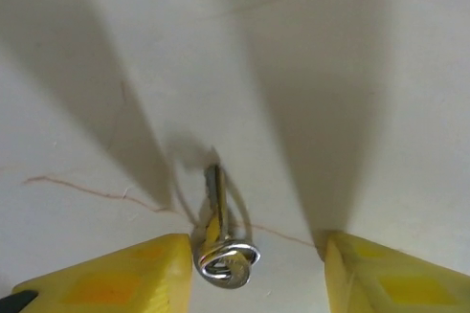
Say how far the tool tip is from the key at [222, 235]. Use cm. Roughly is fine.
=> 1
